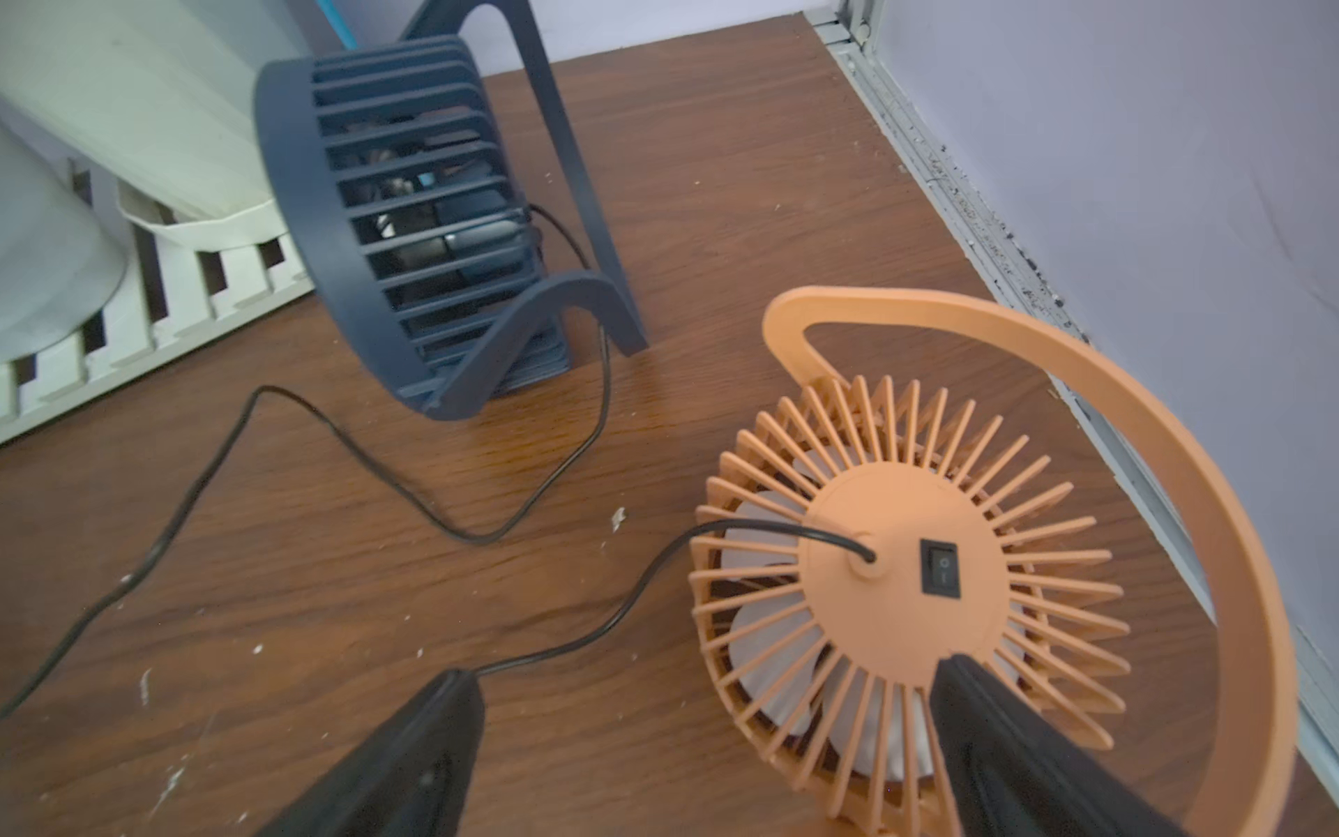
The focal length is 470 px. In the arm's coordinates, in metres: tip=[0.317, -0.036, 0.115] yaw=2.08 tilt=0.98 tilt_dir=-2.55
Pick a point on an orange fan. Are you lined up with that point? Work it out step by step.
Orange fan: pixel (904, 579)
Going straight down, the gripper lands at: (711, 693)
Error right in the image ≈ 0.057 m
Error up in the image ≈ 0.028 m
Image right, in the arm's axes = (cos(yaw), sin(yaw)) = (cos(2.08), sin(2.08)) = (-0.487, 0.873)
Image up, in the arm's axes = (-sin(yaw), cos(yaw)) = (-0.873, -0.487)
Move = error right * image right + error up * image up = 0.057 * (-0.487, 0.873) + 0.028 * (-0.873, -0.487) = (-0.052, 0.036) m
New position = tip + move = (0.317, -0.036) + (-0.052, 0.036) = (0.265, 0.000) m
Length of the move = sqrt((-0.052)^2 + 0.036^2) = 0.063 m
Lined up (within 0.02 m)? 0.063 >= 0.02, so no
